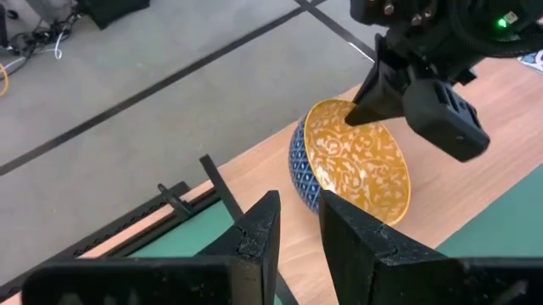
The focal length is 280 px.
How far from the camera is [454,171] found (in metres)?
0.306

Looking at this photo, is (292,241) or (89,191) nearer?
(292,241)

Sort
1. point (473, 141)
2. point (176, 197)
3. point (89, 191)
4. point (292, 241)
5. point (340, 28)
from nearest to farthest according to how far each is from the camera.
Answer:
point (473, 141) → point (292, 241) → point (176, 197) → point (89, 191) → point (340, 28)

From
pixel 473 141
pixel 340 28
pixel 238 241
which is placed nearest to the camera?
pixel 238 241

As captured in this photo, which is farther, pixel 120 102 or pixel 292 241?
pixel 120 102

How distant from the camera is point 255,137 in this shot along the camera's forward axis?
130.1cm

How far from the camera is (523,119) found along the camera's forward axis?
0.331m

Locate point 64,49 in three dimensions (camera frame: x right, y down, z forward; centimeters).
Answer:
(-128.8, -65.2, 167.4)

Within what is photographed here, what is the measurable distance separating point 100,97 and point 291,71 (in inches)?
40.83

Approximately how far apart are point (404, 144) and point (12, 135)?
178.9 centimetres

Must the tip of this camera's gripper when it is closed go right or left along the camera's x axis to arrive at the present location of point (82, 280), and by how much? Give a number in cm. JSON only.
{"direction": "left", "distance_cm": 3.5}

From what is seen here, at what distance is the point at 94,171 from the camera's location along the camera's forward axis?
1.271 metres

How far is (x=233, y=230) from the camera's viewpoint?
71 millimetres

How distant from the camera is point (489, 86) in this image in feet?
1.188

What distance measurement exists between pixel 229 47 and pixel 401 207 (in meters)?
1.612

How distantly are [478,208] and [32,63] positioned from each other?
86.99 inches

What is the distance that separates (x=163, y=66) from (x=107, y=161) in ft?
2.033

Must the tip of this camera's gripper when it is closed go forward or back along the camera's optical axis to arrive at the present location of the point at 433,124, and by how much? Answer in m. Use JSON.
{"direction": "forward", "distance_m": 0.065}

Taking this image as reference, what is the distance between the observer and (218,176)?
0.970ft

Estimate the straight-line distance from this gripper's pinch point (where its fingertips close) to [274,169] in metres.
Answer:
0.199

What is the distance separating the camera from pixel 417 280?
4.4cm

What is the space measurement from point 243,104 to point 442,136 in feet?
4.228

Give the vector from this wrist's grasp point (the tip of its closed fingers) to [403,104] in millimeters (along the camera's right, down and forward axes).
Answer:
(84, -56, 89)

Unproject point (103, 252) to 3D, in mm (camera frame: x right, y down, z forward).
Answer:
(-254, 146, 405)

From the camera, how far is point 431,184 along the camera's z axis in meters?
0.300

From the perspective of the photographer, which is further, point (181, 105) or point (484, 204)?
point (181, 105)

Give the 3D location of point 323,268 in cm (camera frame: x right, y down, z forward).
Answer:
(4.9, 11.1, 26.8)
